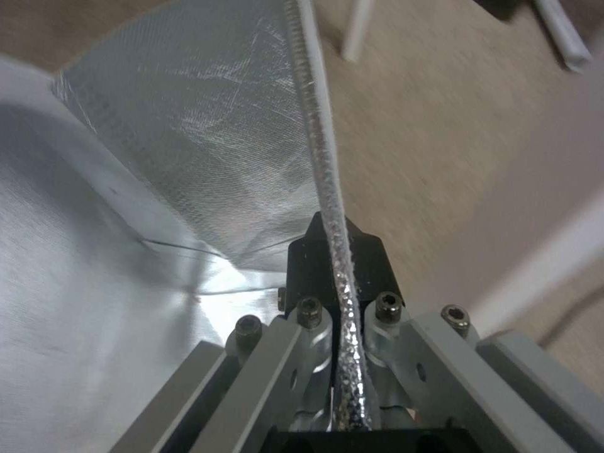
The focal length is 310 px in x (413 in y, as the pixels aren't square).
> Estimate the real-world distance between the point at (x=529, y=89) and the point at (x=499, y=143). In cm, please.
The straight-line distance between the point at (x=529, y=89) and the point at (x=499, y=143) is 22.1 cm.
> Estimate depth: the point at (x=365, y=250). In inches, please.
The depth of the point at (x=365, y=250) is 4.8 in.
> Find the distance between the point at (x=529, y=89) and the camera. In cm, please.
The point at (x=529, y=89) is at a depth of 74.0 cm.
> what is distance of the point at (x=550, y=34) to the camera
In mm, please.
In this image, the depth of the point at (x=550, y=34) is roughly 857 mm.
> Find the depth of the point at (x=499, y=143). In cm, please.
Looking through the camera, the point at (x=499, y=143) is about 63.1 cm away.
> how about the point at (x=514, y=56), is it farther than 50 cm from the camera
Yes.
